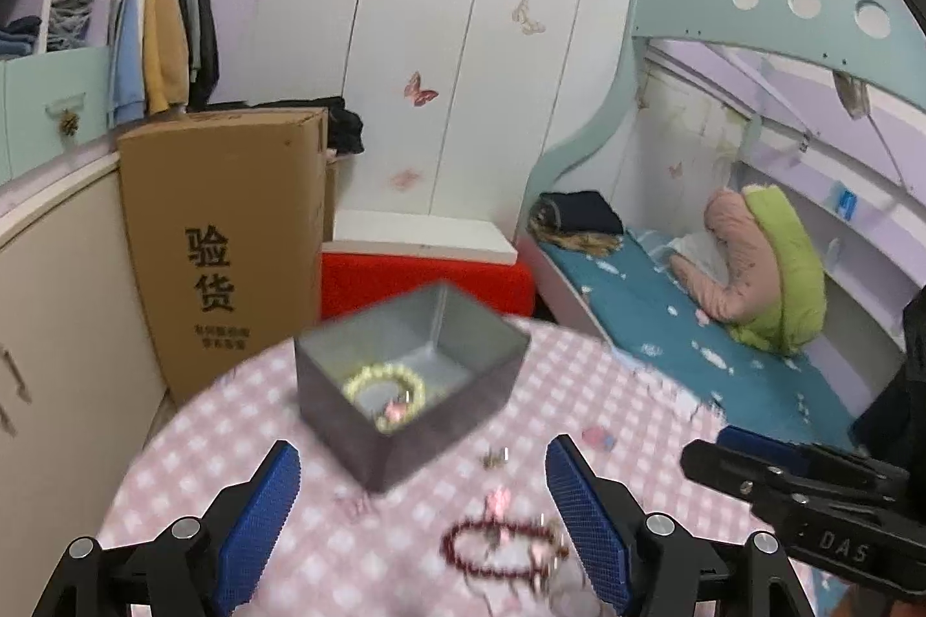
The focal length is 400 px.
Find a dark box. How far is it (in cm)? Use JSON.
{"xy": [466, 356], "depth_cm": 34.6}
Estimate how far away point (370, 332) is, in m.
0.30
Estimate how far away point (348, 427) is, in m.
0.23
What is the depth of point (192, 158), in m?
0.65
